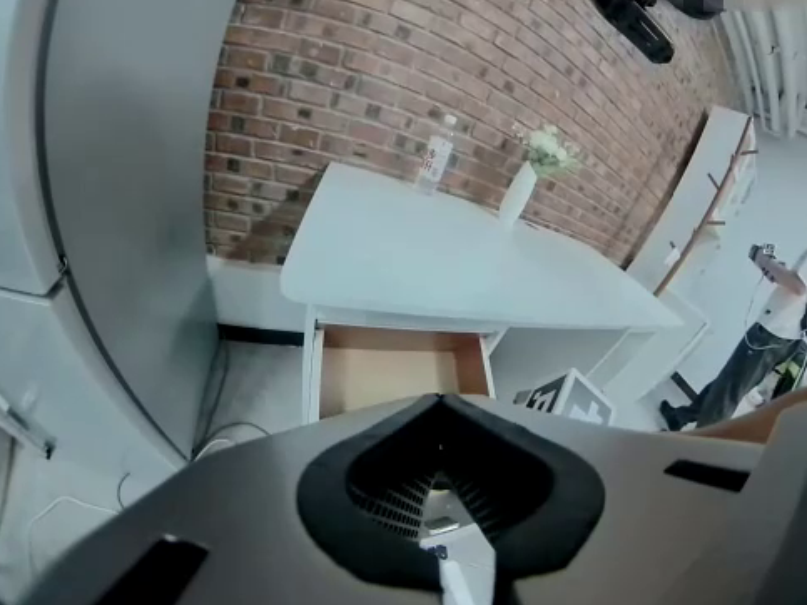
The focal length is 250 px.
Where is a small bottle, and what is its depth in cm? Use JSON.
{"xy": [438, 151], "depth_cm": 62.3}
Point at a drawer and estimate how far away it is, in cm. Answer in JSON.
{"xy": [360, 368], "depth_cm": 42.1}
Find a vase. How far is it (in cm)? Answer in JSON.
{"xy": [523, 183], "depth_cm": 73.2}
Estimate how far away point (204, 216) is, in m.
0.62
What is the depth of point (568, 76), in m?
0.70
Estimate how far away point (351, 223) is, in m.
0.37
